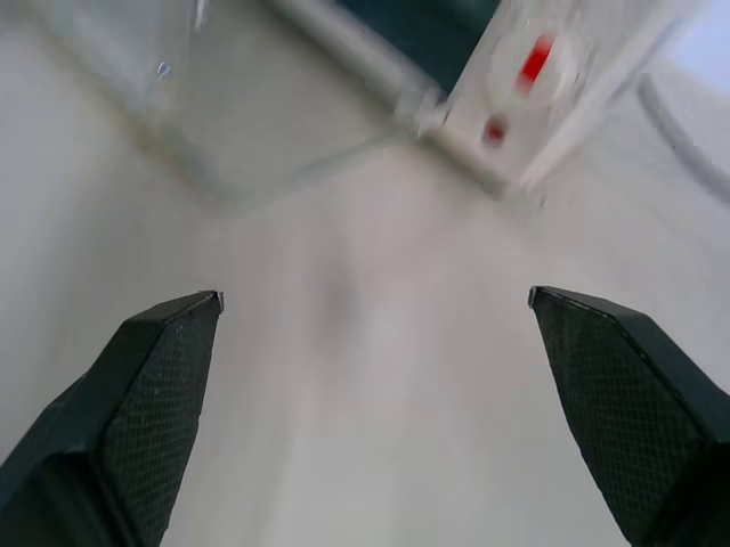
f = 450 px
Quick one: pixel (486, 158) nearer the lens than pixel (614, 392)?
no
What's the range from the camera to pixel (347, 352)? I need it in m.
0.196
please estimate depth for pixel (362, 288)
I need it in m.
0.221
